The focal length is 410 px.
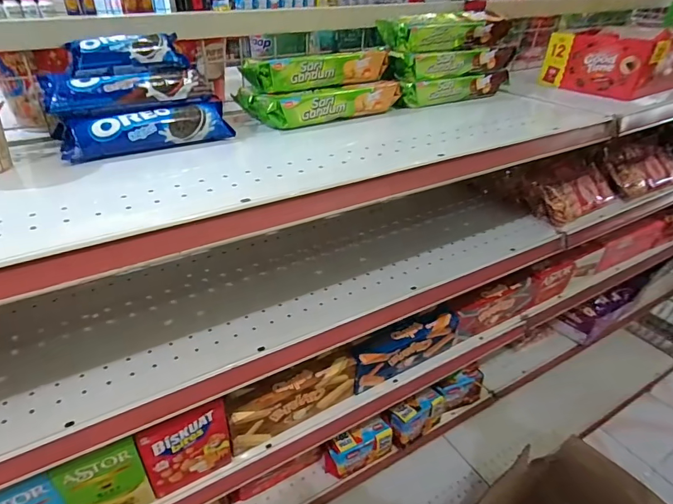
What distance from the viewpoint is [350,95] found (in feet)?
1.860

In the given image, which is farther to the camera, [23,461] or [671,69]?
[671,69]

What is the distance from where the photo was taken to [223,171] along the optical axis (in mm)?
421

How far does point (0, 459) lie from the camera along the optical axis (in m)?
0.350

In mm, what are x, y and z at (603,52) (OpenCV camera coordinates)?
(415, -314, 698)

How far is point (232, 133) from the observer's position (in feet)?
1.631

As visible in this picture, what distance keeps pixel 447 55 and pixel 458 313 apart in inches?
16.38

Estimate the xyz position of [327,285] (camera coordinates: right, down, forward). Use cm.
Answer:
(-1.6, 4.9, 59.9)

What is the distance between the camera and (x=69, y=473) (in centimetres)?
41.5

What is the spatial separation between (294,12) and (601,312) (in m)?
1.096

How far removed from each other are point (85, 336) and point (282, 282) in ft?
0.887

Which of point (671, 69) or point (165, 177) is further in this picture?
point (671, 69)

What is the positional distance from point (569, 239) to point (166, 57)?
718 millimetres

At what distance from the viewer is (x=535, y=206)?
31.64 inches

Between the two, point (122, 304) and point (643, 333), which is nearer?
point (122, 304)

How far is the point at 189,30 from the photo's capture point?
2.022ft

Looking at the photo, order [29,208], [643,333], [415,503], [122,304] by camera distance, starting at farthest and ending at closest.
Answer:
[643,333], [415,503], [122,304], [29,208]

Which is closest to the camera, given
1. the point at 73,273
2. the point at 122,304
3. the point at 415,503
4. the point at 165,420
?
the point at 73,273

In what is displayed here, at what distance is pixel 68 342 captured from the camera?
18.73 inches

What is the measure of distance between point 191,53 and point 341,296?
15.83 inches

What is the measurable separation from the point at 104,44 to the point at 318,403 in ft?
1.823

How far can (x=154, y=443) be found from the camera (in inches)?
18.20

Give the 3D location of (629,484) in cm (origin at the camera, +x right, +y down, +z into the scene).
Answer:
(57.3, 46.0, 87.6)
